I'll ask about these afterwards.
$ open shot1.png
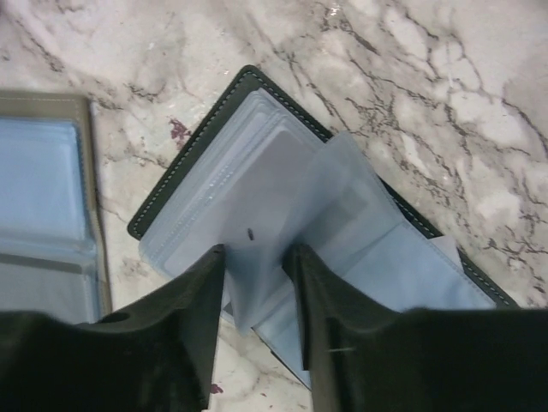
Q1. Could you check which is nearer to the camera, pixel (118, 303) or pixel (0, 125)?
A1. pixel (0, 125)

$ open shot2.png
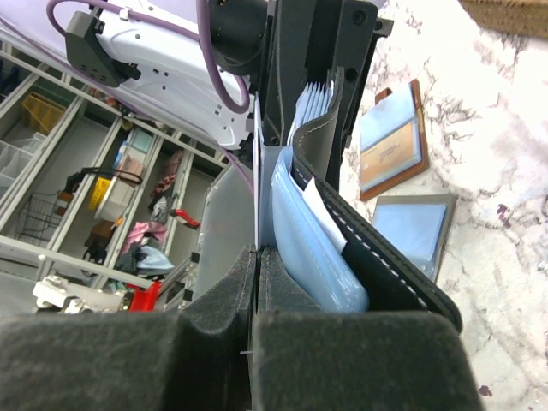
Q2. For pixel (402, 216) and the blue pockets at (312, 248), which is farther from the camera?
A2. pixel (402, 216)

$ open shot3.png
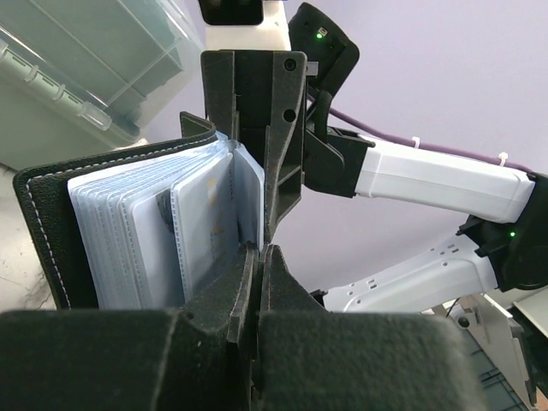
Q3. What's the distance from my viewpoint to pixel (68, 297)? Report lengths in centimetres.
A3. 11.4 cm

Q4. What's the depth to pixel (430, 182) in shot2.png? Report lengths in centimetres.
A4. 37.9 cm

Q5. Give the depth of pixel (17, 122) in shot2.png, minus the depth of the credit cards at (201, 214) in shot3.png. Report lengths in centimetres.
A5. 223.0 cm

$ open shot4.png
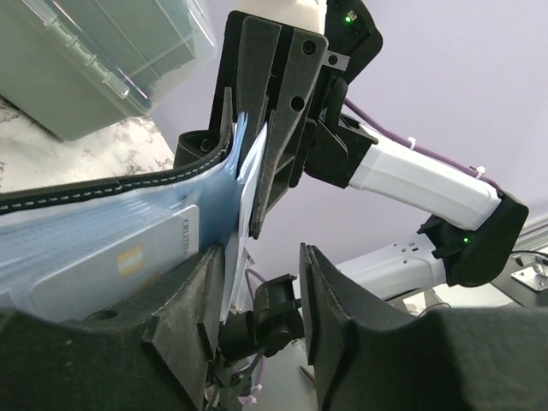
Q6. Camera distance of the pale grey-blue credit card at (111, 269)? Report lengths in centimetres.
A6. 10.2 cm

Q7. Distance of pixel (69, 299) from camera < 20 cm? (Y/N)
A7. Y

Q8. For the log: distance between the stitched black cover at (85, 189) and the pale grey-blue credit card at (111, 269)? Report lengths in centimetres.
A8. 2.5 cm

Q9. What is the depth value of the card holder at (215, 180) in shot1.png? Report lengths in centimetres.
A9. 14.4 cm

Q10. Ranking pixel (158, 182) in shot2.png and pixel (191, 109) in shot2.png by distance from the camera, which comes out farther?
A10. pixel (158, 182) in shot2.png

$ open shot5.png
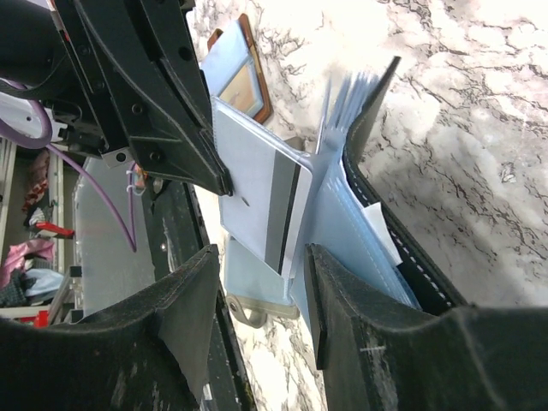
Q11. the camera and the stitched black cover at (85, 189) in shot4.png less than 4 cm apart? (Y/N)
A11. N

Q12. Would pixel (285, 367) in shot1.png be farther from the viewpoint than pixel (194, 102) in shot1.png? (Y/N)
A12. Y

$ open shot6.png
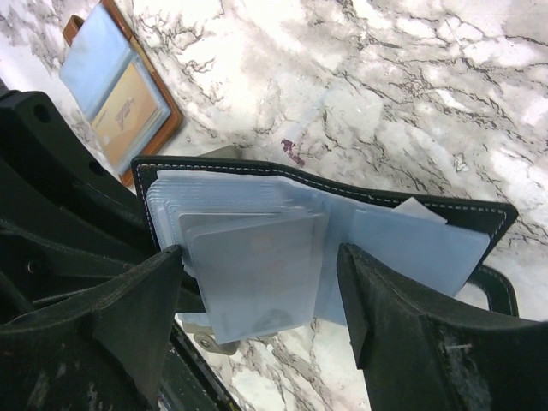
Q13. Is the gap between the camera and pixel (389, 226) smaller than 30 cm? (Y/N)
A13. Y

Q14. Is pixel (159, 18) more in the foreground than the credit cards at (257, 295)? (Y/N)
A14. N

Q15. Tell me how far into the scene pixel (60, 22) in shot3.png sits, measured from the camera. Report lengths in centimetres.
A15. 23.6 cm

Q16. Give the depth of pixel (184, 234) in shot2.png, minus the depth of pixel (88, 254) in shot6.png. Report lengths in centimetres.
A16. 236.1 cm

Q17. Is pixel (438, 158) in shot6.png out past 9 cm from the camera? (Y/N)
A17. Y

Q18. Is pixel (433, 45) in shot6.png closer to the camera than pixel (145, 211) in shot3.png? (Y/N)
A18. N

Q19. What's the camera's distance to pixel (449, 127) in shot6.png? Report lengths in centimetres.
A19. 19.8 cm

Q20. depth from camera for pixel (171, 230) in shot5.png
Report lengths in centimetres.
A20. 47.9 cm

